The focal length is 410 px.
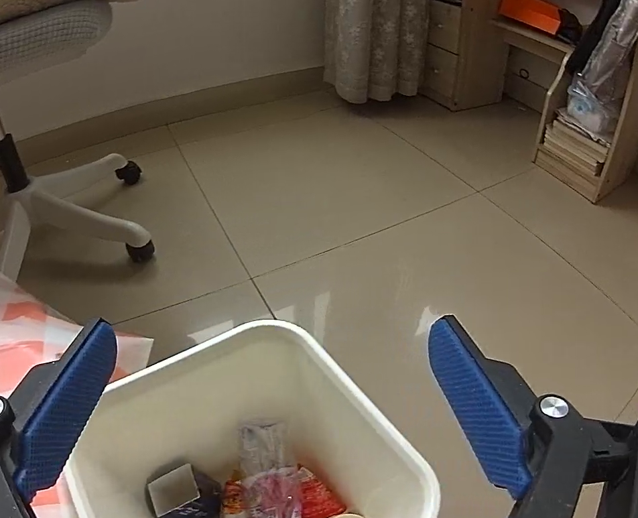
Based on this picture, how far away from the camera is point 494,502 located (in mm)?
463

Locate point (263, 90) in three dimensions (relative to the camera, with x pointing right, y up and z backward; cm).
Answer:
(-18.3, 56.7, -130.8)

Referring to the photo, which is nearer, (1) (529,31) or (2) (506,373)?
(2) (506,373)

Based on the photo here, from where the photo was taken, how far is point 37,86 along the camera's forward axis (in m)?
0.937

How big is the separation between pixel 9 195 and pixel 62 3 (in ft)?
1.455

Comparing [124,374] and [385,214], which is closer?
[124,374]

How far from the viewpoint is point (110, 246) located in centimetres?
79.2

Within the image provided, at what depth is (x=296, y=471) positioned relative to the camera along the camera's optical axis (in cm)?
40.0

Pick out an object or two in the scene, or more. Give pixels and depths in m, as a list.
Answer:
- white trash bin (409, 451): 0.261 m
- grey office chair (7, 42): 0.339 m

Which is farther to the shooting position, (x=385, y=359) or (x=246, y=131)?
(x=246, y=131)

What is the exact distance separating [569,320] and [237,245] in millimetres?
670

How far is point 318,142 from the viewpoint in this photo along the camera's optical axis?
112.0 centimetres

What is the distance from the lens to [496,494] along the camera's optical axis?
47.2 cm

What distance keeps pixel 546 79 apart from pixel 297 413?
148.7cm

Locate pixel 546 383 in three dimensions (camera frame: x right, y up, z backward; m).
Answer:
(0.376, -0.212, -0.586)

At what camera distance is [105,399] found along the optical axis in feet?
0.936

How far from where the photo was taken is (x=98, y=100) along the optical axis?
1067 millimetres

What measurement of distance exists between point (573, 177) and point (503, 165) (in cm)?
21.2
